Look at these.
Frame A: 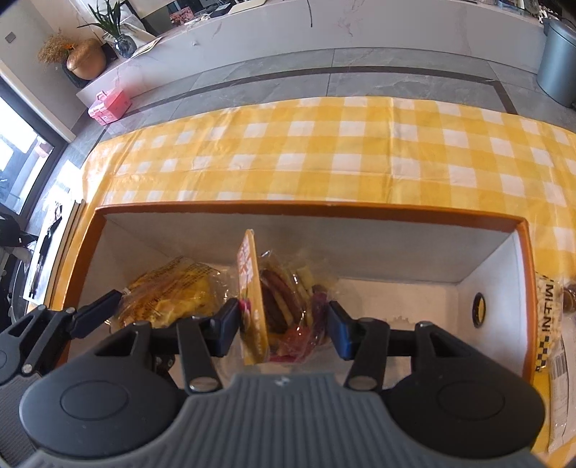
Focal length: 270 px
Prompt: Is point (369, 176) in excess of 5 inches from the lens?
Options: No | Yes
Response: Yes

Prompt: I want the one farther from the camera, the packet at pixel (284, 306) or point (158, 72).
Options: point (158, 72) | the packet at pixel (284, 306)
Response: point (158, 72)

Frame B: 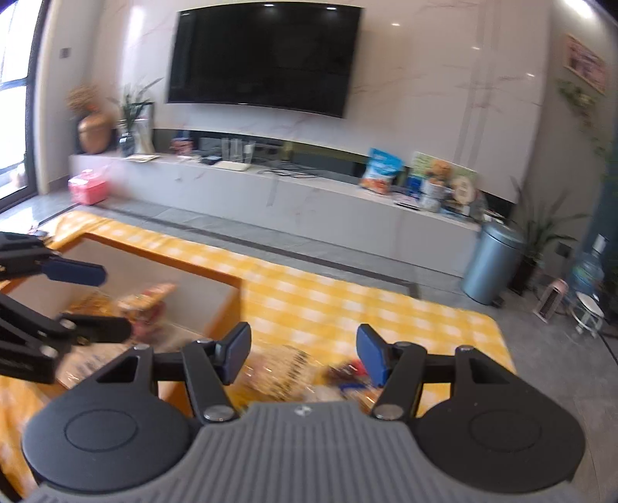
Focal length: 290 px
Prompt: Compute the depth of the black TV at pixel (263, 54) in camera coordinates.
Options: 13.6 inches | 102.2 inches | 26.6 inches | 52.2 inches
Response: 52.2 inches

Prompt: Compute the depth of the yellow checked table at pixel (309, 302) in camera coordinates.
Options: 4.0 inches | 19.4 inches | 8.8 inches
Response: 19.4 inches

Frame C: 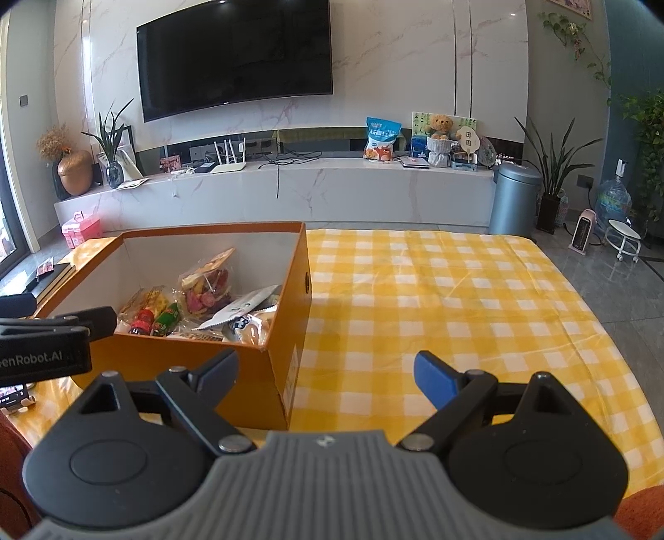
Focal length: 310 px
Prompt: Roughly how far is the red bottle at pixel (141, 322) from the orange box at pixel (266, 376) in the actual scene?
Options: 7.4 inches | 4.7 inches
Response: 7.4 inches

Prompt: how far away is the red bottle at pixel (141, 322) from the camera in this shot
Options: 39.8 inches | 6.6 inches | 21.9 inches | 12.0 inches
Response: 12.0 inches

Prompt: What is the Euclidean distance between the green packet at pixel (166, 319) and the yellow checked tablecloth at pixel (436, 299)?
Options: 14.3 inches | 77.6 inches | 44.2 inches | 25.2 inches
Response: 14.3 inches

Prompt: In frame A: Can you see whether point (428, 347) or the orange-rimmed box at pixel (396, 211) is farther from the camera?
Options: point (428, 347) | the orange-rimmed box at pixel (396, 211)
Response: the orange-rimmed box at pixel (396, 211)

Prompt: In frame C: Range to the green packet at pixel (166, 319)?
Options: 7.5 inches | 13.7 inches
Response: 13.7 inches

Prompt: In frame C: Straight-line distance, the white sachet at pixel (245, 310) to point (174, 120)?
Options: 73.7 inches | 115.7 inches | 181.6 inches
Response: 73.7 inches

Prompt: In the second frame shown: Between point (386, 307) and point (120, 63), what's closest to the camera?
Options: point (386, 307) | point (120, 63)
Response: point (386, 307)

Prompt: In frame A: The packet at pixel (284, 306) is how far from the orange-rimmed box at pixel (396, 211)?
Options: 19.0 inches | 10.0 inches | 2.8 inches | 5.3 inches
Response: 2.8 inches

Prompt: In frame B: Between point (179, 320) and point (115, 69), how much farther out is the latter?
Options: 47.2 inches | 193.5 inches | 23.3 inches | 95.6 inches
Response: 47.2 inches

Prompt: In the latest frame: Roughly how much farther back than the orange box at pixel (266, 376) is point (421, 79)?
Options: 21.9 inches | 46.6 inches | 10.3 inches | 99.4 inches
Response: 46.6 inches

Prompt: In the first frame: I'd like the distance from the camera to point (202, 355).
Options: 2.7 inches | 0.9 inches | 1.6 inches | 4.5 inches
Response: 2.7 inches

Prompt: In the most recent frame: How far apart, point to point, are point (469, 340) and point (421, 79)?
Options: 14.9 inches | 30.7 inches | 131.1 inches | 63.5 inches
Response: 63.5 inches

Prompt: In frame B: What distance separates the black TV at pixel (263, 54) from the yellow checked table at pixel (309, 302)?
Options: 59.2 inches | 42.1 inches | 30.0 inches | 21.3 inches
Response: 59.2 inches

